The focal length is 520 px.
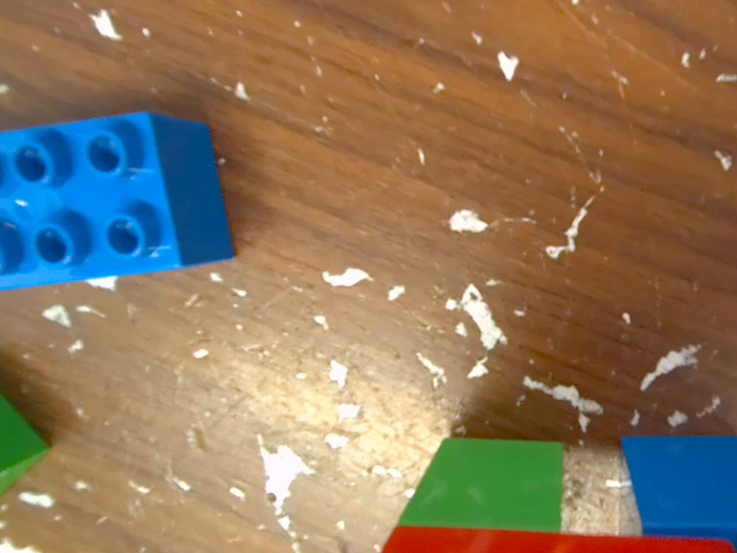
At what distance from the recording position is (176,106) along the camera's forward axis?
151 mm

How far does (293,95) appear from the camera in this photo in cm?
14.0

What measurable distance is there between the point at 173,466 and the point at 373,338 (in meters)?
0.067

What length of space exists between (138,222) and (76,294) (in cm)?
4.8

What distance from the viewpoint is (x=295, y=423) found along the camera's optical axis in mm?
152

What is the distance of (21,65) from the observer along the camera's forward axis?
162 millimetres

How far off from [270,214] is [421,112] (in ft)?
0.150

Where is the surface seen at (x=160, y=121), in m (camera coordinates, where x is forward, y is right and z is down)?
(0.133, -0.041, -0.031)

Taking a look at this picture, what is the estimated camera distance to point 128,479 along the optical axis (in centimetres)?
17.0

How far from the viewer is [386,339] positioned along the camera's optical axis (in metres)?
0.140

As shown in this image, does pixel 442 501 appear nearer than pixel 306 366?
Yes

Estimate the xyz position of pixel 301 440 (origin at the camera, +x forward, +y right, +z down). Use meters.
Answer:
(0.152, -0.016, 0.041)

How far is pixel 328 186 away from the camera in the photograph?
0.140 metres

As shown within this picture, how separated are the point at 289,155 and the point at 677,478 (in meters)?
0.118

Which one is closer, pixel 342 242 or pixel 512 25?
pixel 512 25

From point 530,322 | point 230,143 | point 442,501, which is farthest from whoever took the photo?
point 230,143

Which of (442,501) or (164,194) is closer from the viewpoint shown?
(442,501)

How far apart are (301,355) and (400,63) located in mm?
74

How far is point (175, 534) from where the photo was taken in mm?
168

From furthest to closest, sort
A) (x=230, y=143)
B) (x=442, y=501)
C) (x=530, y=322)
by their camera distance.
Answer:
1. (x=230, y=143)
2. (x=530, y=322)
3. (x=442, y=501)

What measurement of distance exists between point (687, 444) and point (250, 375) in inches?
4.55

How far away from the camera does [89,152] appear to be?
0.435ft

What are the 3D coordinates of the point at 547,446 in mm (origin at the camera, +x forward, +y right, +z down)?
(121, 44, 39)
